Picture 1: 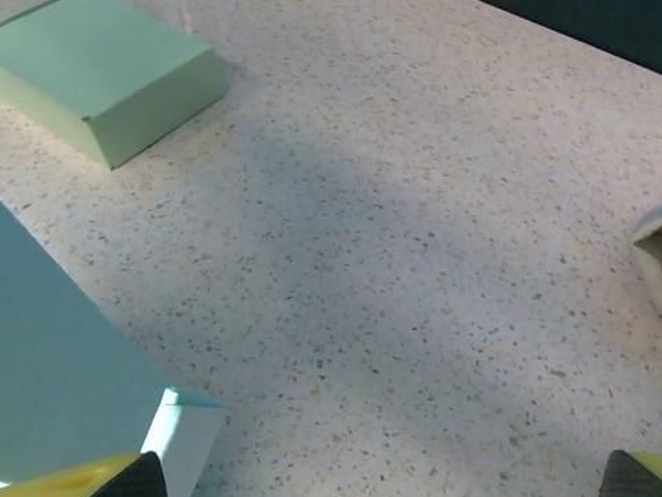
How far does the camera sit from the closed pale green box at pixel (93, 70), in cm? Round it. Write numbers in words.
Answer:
Thirty-eight centimetres
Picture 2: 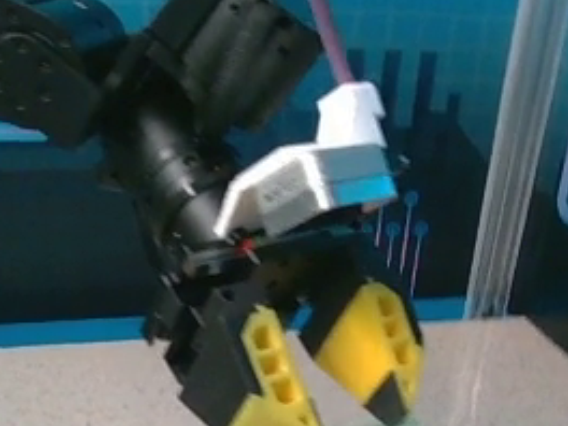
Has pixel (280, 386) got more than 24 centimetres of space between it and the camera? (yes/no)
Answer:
Yes
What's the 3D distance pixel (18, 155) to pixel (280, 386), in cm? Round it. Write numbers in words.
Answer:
Sixty-one centimetres
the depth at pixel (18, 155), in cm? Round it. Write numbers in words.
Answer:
Eighty-seven centimetres
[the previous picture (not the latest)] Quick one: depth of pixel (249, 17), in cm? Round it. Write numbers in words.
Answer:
Forty-nine centimetres
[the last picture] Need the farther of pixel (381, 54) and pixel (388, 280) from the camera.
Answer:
Pixel (381, 54)
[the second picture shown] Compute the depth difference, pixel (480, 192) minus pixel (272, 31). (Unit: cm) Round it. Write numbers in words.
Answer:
Sixty-six centimetres
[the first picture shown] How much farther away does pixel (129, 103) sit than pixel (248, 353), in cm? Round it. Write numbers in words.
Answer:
Eight centimetres
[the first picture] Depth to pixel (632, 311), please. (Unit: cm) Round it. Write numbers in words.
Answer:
Twenty-eight centimetres
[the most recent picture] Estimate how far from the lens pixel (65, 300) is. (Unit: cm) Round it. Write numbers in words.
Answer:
Ninety-three centimetres
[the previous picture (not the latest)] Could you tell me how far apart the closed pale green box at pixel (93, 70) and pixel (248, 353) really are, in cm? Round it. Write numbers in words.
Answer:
Twenty-three centimetres
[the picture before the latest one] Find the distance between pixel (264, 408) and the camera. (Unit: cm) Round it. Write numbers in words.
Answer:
Twenty-six centimetres
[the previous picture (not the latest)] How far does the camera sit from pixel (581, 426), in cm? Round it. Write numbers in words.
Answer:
Twenty-four centimetres
